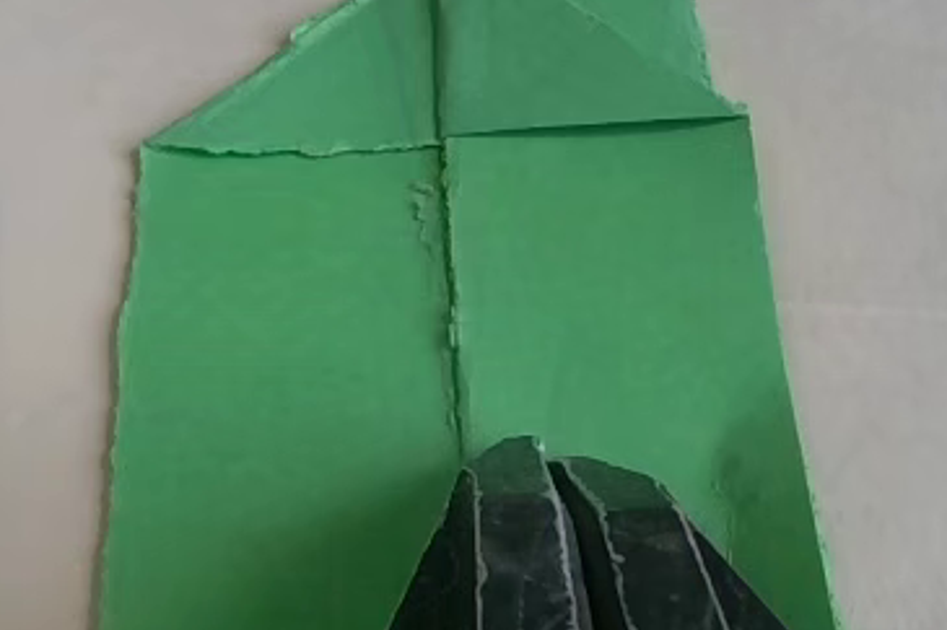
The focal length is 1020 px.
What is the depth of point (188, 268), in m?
0.120
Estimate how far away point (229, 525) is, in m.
0.107
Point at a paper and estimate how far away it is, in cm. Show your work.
Pixel: (457, 229)
Opposite edges: (121, 369), (760, 246)
Size in the image = √((760 - 121)² + (369 - 246)²) = 651 px
Physical size ≈ 7.7 cm
Depth = focal length × physical size / size in the image = 1020 × 7.7 / 651 = 12.1 cm
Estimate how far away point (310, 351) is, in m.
0.116
